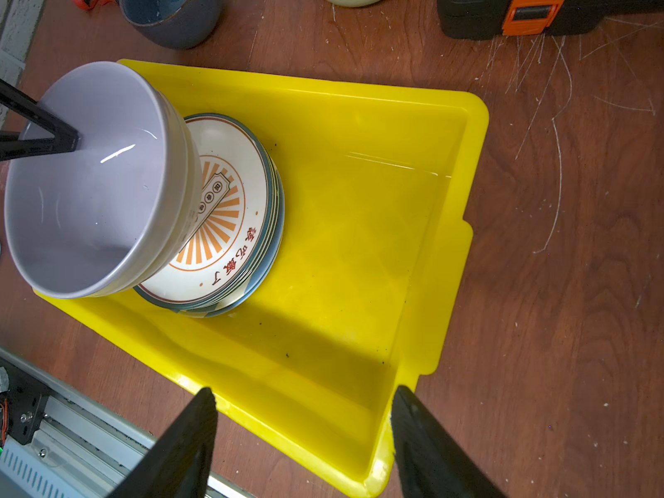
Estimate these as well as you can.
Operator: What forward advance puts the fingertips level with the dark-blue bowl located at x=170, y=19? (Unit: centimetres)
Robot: around 35.7 cm
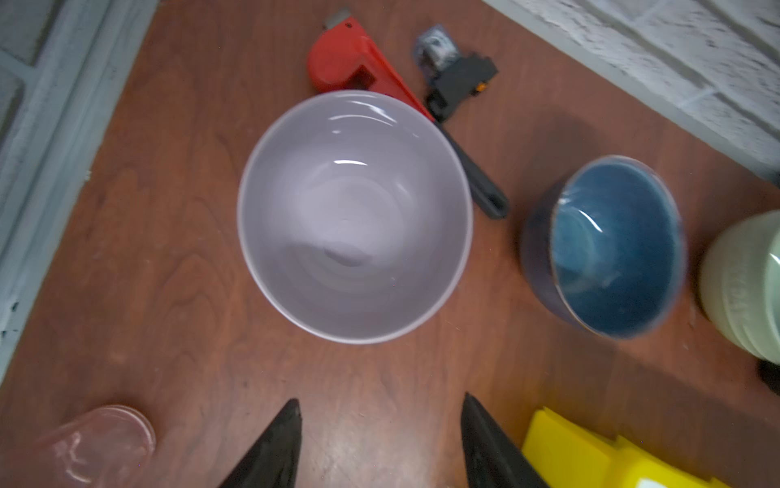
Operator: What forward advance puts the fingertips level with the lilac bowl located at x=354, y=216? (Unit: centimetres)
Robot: around 17.0 cm
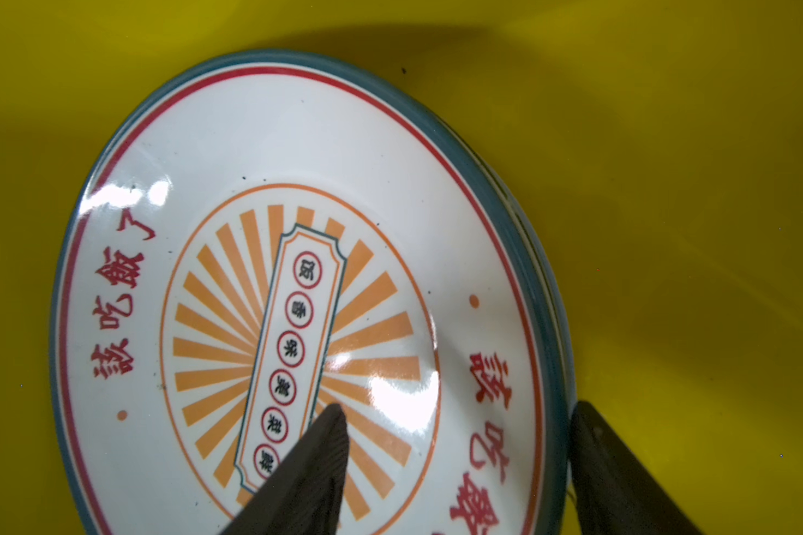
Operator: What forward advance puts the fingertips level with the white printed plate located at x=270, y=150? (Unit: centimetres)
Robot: around 6.3 cm
